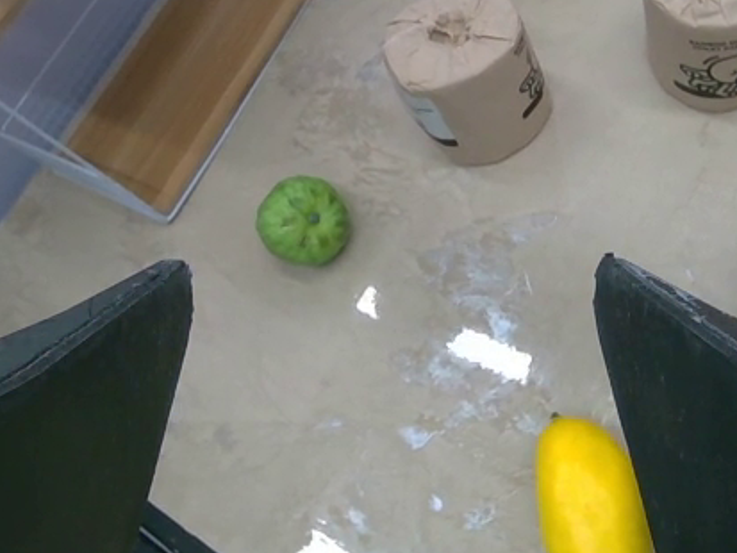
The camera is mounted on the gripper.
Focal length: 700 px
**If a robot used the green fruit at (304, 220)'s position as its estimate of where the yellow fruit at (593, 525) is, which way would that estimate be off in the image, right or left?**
Left

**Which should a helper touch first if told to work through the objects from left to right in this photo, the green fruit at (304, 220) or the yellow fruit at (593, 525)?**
The green fruit

